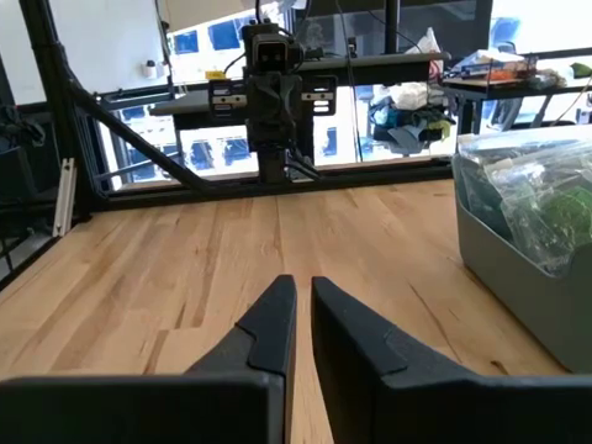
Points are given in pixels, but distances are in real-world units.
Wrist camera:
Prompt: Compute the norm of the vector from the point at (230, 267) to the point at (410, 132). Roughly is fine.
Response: 274 centimeters.

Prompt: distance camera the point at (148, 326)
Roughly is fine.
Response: 39 centimeters.

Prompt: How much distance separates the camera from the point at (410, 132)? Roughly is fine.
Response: 298 centimeters.

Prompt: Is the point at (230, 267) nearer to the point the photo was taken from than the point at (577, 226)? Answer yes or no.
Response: No.

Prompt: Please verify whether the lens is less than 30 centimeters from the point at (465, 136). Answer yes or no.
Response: No.

